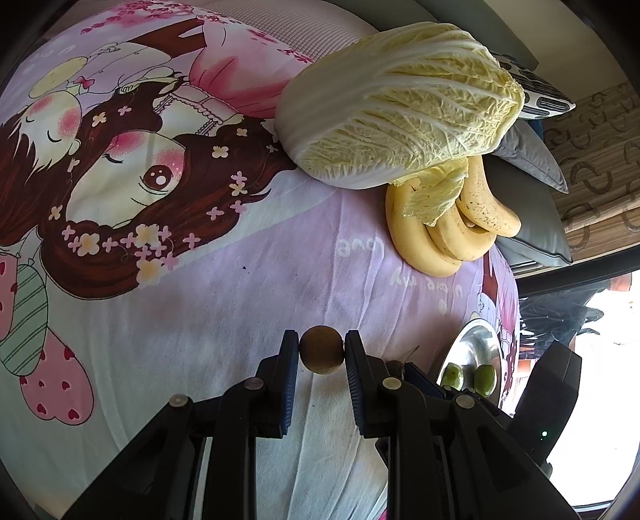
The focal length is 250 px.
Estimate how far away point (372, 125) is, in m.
0.118
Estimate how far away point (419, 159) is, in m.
0.127
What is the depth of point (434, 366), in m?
0.242
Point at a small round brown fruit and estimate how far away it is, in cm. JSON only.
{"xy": [322, 355], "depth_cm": 11.9}
